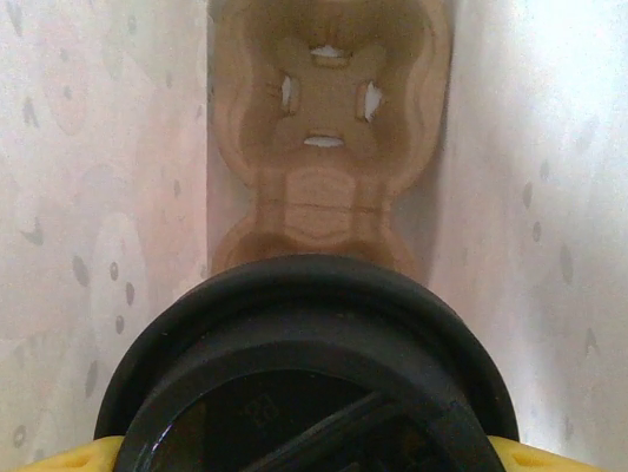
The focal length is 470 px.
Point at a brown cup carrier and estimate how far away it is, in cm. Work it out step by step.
Pixel: (331, 85)
Endpoints: (216, 134), (436, 138)
Apparent span = √((436 - 216)² + (138 - 134)²) = 220 px
Physical span ≈ 10.2 cm
Distance from the camera = focal length × physical span / apparent span = 470 × 10.2 / 220 = 21.8 cm
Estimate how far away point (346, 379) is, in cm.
7.2
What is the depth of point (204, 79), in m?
0.20
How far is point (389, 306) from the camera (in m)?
0.09
